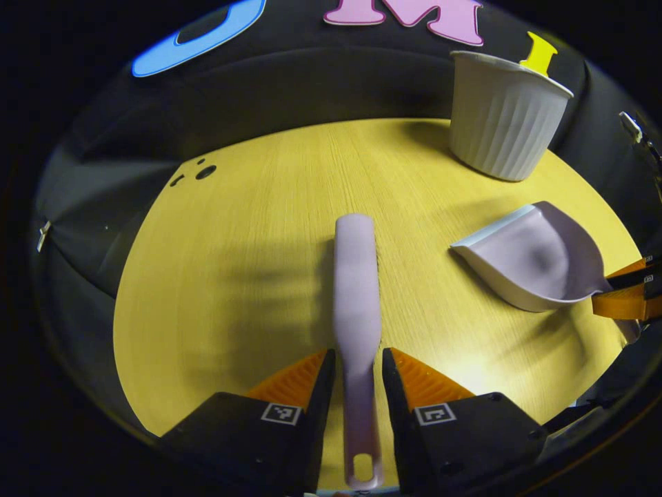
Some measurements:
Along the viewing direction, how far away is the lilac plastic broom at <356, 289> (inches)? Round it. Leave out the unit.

6

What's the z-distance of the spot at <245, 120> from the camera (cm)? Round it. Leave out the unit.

41

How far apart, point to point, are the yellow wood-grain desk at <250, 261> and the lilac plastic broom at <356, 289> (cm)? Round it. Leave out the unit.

16

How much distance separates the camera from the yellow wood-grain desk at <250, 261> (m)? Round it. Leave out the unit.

0.26

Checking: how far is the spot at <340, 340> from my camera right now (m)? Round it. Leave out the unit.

0.14

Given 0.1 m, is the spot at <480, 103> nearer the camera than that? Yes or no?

no

